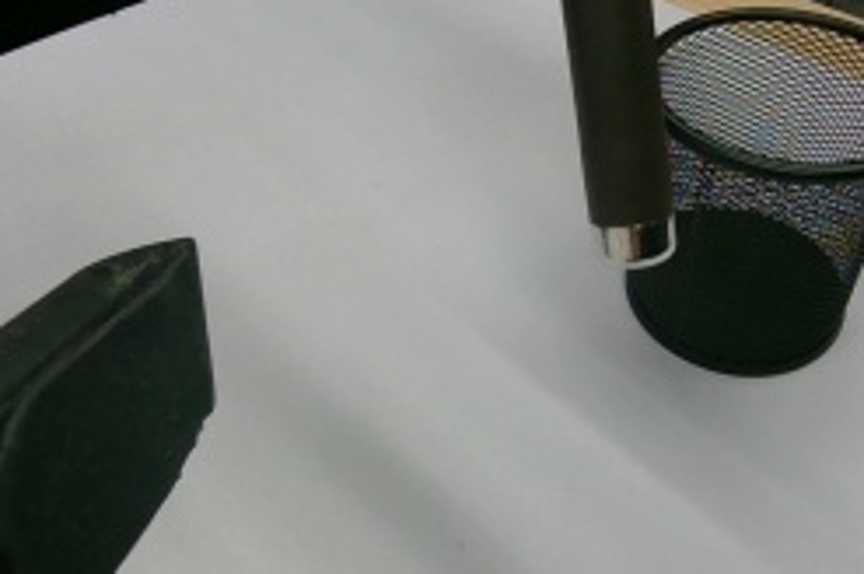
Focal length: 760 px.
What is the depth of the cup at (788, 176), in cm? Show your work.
Physical size ≈ 12.3 cm
Edge pixels: (763, 371), (810, 17)
Apparent size = √((810 - 763)² + (371 - 17)²) = 357 px
Depth = focal length × physical size / apparent size = 760 × 12.3 / 357 = 26.2 cm
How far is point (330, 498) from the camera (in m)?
0.241
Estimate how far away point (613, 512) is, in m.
0.235
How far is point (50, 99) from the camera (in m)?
0.406
